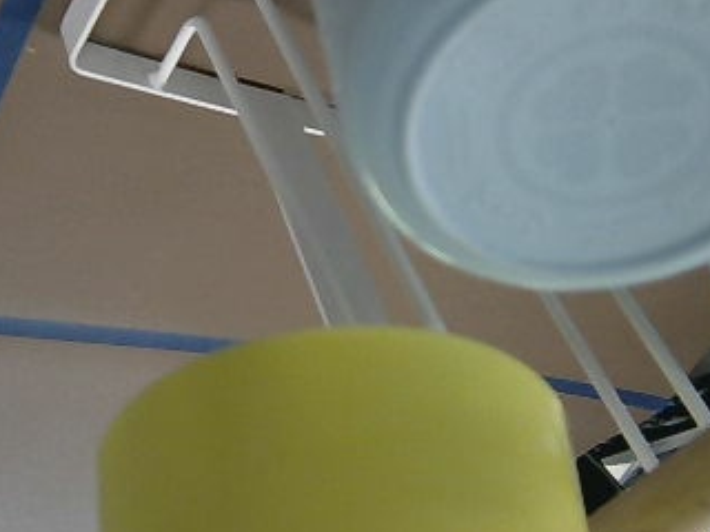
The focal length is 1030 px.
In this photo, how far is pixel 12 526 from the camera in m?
0.462

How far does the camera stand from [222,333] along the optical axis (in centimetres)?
39.7

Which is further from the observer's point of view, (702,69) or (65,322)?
(65,322)

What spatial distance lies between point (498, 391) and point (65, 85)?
198 millimetres

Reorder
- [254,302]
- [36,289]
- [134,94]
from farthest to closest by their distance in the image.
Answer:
1. [254,302]
2. [36,289]
3. [134,94]

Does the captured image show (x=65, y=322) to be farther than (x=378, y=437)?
Yes

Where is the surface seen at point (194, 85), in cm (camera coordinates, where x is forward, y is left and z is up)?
(28.8, 4.6, 5.2)

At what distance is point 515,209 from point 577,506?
0.038 meters

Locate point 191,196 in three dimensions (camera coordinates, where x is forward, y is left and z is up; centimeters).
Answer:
(33.1, 5.3, 2.3)

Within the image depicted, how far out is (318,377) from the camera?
111 millimetres

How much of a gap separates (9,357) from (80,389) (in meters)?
0.038

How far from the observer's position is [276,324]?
40.5 centimetres

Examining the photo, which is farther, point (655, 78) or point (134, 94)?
point (134, 94)

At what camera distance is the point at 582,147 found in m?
0.110

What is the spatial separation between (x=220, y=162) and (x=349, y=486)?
228 millimetres

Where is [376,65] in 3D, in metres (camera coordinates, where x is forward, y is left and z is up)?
(0.107, -0.002, 0.021)

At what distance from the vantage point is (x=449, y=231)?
0.388ft

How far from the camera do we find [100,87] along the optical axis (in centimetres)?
28.4

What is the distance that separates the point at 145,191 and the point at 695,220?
0.751ft

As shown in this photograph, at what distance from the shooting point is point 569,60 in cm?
10.3

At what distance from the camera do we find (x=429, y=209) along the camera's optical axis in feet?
0.380

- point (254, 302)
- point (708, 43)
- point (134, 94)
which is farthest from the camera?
point (254, 302)
